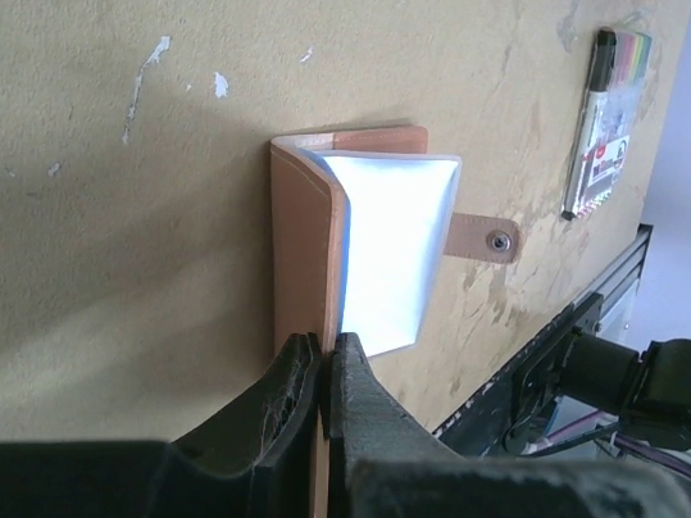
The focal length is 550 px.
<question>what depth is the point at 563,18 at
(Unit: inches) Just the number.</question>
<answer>13.1</answer>
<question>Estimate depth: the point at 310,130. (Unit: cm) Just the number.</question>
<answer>19.6</answer>
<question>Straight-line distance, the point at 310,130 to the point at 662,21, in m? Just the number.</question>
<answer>0.475</answer>
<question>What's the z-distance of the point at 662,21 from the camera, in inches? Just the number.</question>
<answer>20.0</answer>
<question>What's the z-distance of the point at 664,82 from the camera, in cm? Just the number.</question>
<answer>58.2</answer>
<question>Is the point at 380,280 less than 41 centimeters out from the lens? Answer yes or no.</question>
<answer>yes</answer>
